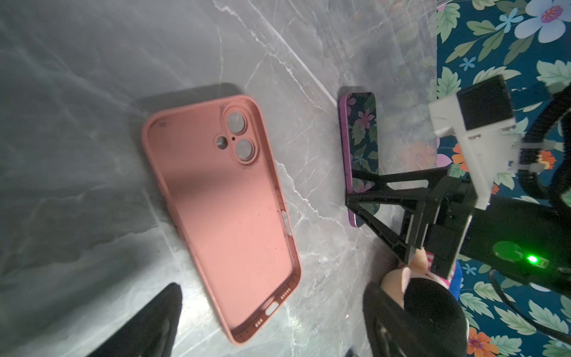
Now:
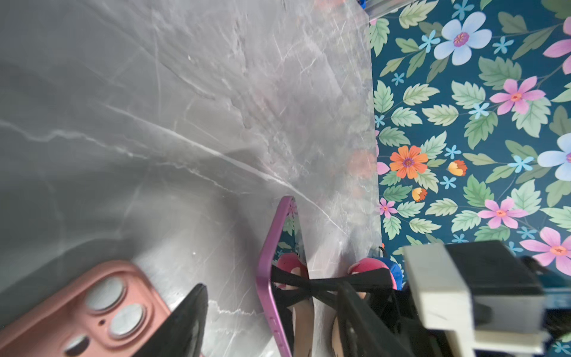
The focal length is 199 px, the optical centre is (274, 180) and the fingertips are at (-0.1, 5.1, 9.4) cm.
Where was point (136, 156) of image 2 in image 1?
[259, 42]
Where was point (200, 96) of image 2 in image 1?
[298, 18]
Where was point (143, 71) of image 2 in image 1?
out of view
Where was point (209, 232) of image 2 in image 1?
[293, 122]
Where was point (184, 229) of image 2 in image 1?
[279, 109]
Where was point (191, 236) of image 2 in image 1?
[282, 117]
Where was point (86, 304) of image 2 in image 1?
[228, 120]
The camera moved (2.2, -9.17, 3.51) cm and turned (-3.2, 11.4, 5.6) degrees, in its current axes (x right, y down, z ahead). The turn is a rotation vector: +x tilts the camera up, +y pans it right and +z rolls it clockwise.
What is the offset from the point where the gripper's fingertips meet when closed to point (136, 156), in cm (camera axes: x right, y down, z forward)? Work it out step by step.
Match in image 1: (259, 42)
Lens distortion: small, but non-square pixels can throw off triangulation
Depth ~ 10.4 cm
Right of the camera = (x - centre x) * depth / focal length = (136 - 274) * 10.4 / 199 = -7.2 cm
Down from the camera = (y - centre y) * depth / focal length = (156 - 180) * 10.4 / 199 = -1.3 cm
From the fingertips = (right, down, depth) - fingertips = (-7.2, -1.3, 10.4) - (-0.1, 5.1, 9.4) = (-7.1, -6.4, 1.0) cm
Would closing now pinch that exact spot? no
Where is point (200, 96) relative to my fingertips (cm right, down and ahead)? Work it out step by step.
Match in image 1: (298, 18)
Lens distortion: small, but non-square pixels can throw off triangulation
Depth ~ 13.3 cm
Right of the camera ~ -4.9 cm
Down from the camera ~ -5.3 cm
From the fingertips = (right, down, depth) - fingertips = (-4.9, -5.3, 13.3) - (-0.1, 5.1, 9.4) = (-4.8, -10.4, 3.9) cm
Would closing now pinch that exact spot? no
